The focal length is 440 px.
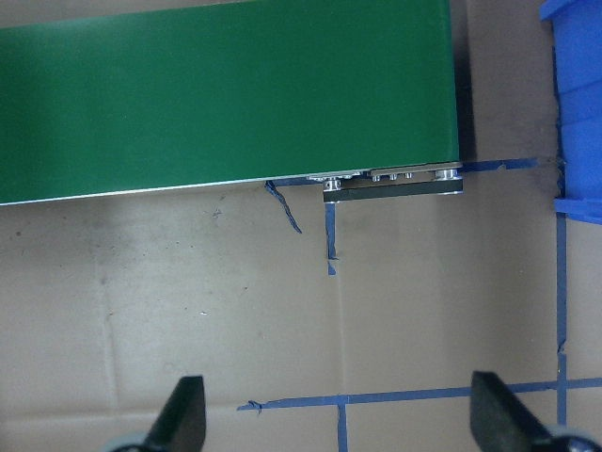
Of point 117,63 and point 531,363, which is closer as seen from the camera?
point 117,63

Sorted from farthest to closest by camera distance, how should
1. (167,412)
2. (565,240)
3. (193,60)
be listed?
1. (565,240)
2. (193,60)
3. (167,412)

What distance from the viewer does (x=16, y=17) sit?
0.433 m

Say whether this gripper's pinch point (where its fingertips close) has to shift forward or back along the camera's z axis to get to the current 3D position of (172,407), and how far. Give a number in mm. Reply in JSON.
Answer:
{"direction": "back", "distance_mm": 37}

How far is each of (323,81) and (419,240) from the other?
191mm

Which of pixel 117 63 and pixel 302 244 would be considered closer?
pixel 117 63

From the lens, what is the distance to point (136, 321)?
463 mm

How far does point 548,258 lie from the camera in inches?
17.92

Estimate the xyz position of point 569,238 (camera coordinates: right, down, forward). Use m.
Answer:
(0.278, 0.012, 0.453)

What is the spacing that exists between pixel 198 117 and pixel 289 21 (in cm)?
11.2

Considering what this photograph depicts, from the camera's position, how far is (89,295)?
0.460 meters

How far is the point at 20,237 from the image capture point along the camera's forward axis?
454 millimetres

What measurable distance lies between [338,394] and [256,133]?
289mm

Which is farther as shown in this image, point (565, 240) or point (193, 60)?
point (565, 240)

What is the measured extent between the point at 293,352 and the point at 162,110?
275 millimetres

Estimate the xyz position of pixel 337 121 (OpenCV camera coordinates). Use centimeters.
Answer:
(3.0, -9.0, 37.4)

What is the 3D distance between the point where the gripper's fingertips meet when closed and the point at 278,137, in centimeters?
25.6

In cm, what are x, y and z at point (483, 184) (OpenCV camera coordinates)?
(18.5, -4.4, 44.7)

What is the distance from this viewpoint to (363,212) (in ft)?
1.478

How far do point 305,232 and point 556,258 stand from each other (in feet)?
0.866

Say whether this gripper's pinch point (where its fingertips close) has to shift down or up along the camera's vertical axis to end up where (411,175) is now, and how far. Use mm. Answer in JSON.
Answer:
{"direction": "up", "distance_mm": 103}

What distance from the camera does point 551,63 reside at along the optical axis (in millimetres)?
432

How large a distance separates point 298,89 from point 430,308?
0.261m

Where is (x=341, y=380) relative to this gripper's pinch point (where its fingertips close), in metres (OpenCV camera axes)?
(0.031, 0.108, 0.310)

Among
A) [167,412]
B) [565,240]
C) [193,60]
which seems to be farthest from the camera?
[565,240]

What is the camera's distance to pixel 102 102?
0.376 metres

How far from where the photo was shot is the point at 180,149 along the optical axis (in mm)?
377
